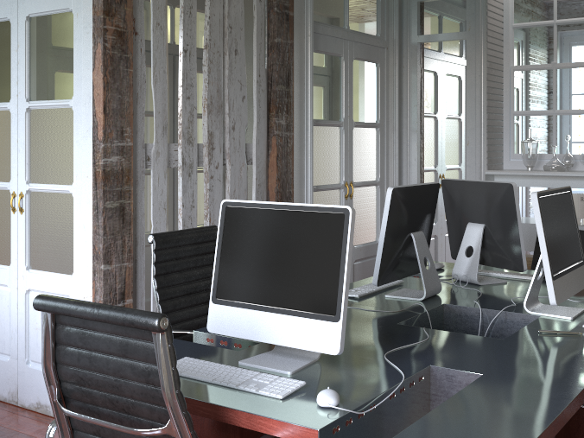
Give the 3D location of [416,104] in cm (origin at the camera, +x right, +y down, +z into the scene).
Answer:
(91, -83, 555)

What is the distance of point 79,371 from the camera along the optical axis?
1.92m

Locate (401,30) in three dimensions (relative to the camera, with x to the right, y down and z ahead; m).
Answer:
(0.81, -1.39, 5.55)

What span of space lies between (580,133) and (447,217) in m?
1.92

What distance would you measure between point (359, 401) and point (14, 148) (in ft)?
9.03

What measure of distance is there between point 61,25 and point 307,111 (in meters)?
1.50

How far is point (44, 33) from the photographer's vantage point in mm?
3879

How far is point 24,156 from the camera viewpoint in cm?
401

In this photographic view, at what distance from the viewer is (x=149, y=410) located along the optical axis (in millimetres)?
1825

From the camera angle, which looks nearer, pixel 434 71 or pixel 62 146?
pixel 62 146

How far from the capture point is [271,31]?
14.0ft

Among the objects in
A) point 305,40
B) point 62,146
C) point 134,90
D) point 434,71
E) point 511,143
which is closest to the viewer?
point 134,90

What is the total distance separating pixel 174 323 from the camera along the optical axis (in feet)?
10.4

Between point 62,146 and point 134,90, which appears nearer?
point 134,90

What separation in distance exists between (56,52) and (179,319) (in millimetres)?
1594

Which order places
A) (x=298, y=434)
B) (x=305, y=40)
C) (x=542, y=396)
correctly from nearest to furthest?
(x=298, y=434), (x=542, y=396), (x=305, y=40)

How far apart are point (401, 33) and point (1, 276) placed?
3213 millimetres

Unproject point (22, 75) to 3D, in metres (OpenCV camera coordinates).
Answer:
(-1.42, -0.75, 3.98)

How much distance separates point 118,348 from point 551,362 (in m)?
1.32

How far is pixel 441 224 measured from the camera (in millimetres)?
6404

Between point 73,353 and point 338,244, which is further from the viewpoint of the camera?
point 338,244

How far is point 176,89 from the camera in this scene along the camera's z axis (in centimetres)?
586

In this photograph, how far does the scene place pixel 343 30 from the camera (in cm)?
495
